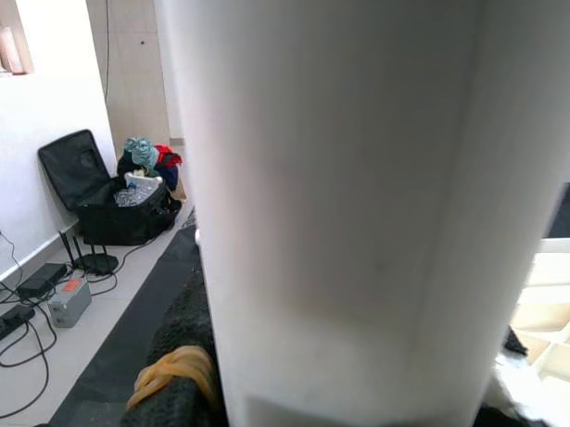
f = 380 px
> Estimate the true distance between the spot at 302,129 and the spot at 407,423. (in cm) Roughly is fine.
Taking depth into account, the spot at 302,129 and the spot at 407,423 are 5 cm apart.
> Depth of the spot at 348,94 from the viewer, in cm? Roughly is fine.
In camera coordinates, the spot at 348,94 has a depth of 4 cm.
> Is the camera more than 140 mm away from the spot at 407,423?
No
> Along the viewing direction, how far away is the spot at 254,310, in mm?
Seen from the camera, the spot at 254,310 lies at a depth of 48 mm.
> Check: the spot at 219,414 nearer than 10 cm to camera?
Yes
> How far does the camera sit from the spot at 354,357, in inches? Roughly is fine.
Seen from the camera, the spot at 354,357 lies at a depth of 2 in.
